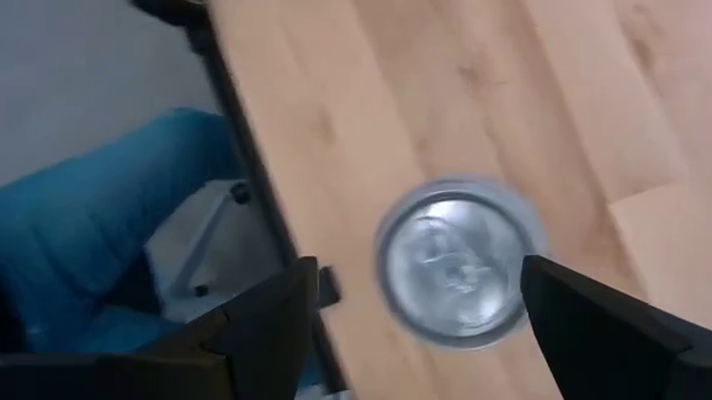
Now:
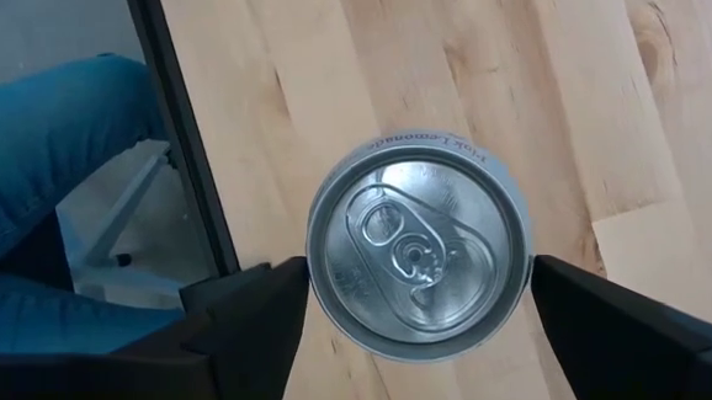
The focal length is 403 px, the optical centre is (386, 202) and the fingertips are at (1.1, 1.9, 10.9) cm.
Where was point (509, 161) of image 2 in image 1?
[525, 161]
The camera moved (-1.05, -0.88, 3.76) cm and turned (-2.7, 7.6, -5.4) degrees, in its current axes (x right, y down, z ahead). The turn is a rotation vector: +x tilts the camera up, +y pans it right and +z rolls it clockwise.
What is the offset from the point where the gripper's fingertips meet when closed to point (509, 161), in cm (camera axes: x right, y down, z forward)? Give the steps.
In image 1: (525, 161)
Lens distortion: small
With the camera's turn undone = (525, 161) rotated by (2.7, -7.6, 5.4) degrees = (472, 154)
Parallax in x = 472 - 509 = -37 px
Pixels from centre = 472 - 386 = 86 px
Depth = (focal length × move right - pixels from centre × move ahead) / parallax = (403 × (-1.05) - 86 × 3.76) / (-37) = (-423.15 - 323.36) / (-37) = -746.51 / (-37) = 20.2 cm
Right of the camera = (x - centre x) × depth / focal length = (509 - 386) × 20.2 / 403 = 6.2 cm
Down from the camera = (y - centre y) × depth / focal length = (161 - 202) × 20.2 / 403 = -2.1 cm
Offset = (right, down, depth) - fingertips = (6.2, -2.1, 20.2) - (1.1, 1.9, 10.9) = (5.1, -4.0, 9.3) cm
Is that point where the fingertips would close? no
